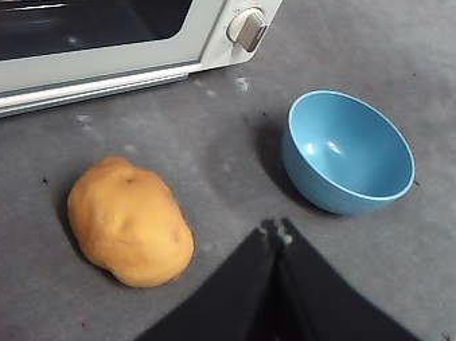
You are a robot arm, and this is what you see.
<question>Any idea how wide the potato is?</question>
<answer>about 6.9 centimeters</answer>
<question>checking depth order, the potato or the bowl nearer the camera?</question>
<answer>the potato</answer>
<question>Estimate the true distance between the potato @ x=128, y=220 and the bowl @ x=346, y=151.</question>
<answer>about 25.0 centimeters</answer>
